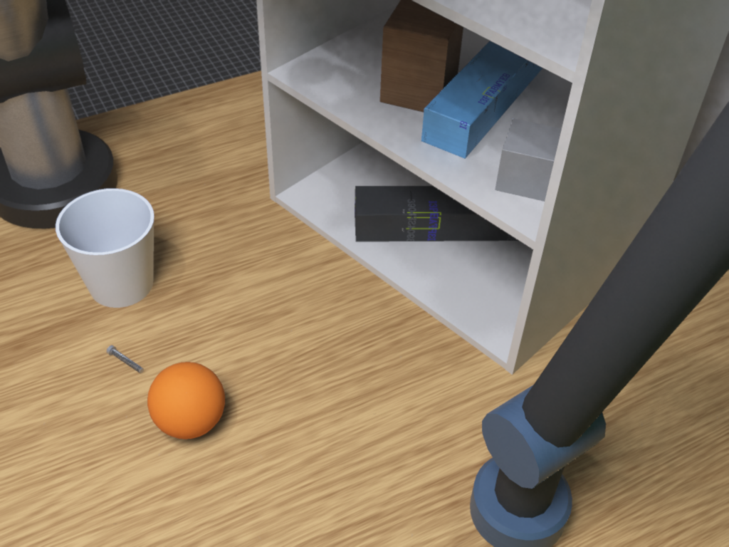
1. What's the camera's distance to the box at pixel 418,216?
92.5 centimetres
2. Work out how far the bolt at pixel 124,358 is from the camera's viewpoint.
83.8 centimetres
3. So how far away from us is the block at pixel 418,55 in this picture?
79.7 centimetres
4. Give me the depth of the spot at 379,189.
94.8 centimetres
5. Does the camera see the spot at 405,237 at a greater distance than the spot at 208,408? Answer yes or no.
yes
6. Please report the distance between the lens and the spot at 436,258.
93.7 centimetres
